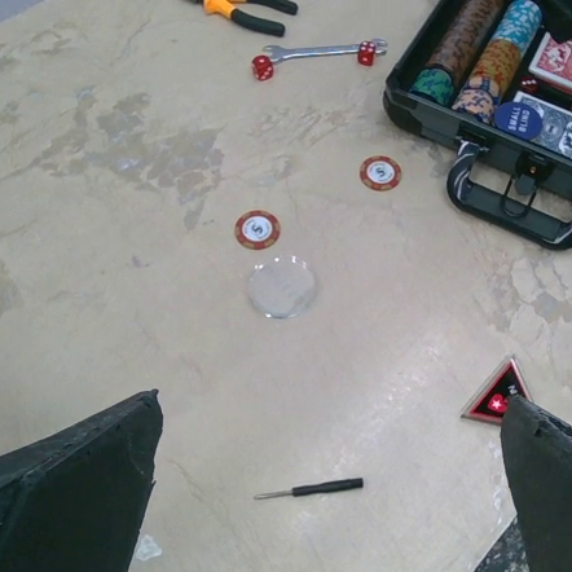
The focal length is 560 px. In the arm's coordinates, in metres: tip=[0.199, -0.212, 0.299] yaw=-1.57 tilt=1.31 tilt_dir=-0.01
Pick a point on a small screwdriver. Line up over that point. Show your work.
Small screwdriver: at (335, 485)
Going straight down, the gripper lands at: (333, 525)
Error right in the picture: about 0.001 m
Error up in the picture: about 0.027 m
Picture right, in the arm's axes = (cos(yaw), sin(yaw)) = (cos(-1.57), sin(-1.57)) = (0.001, -1.000)
Picture up, in the arm's axes = (-sin(yaw), cos(yaw)) = (1.000, 0.001)
Move = error right * picture right + error up * picture up = 0.001 * (0.001, -1.000) + 0.027 * (1.000, 0.001) = (0.027, -0.001) m
Goal = tip + move = (0.199, -0.212) + (0.027, -0.001) = (0.226, -0.213) m
Length of the move = sqrt(0.027^2 + (-0.001)^2) = 0.027 m
Lined up before moving (within 0.02 m)? 0.027 >= 0.02, so no
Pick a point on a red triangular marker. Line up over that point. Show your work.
Red triangular marker: at (488, 404)
Going straight down, the gripper lands at: (333, 525)
Error right in the picture: about 0.123 m
Error up in the picture: about 0.091 m
Picture right, in the arm's axes = (cos(yaw), sin(yaw)) = (cos(-1.57), sin(-1.57)) = (0.001, -1.000)
Picture up, in the arm's axes = (-sin(yaw), cos(yaw)) = (1.000, 0.001)
Move = error right * picture right + error up * picture up = 0.123 * (0.001, -1.000) + 0.091 * (1.000, 0.001) = (0.091, -0.123) m
Goal = tip + move = (0.199, -0.212) + (0.091, -0.123) = (0.290, -0.335) m
Length of the move = sqrt(0.091^2 + (-0.123)^2) = 0.153 m
Lined up before moving (within 0.02 m)? 0.153 >= 0.02, so no
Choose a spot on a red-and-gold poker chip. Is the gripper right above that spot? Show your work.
Red-and-gold poker chip: at (255, 227)
Going straight down, the gripper lands at: (333, 525)
Error right in the picture: about -0.075 m
Error up in the picture: about 0.251 m
Picture right, in the arm's axes = (cos(yaw), sin(yaw)) = (cos(-1.57), sin(-1.57)) = (0.001, -1.000)
Picture up, in the arm's axes = (-sin(yaw), cos(yaw)) = (1.000, 0.001)
Move = error right * picture right + error up * picture up = -0.075 * (0.001, -1.000) + 0.251 * (1.000, 0.001) = (0.251, 0.075) m
Goal = tip + move = (0.199, -0.212) + (0.251, 0.075) = (0.450, -0.137) m
Length of the move = sqrt(0.251^2 + 0.075^2) = 0.262 m
Lined up (within 0.02 m)? 0.262 >= 0.02, so no
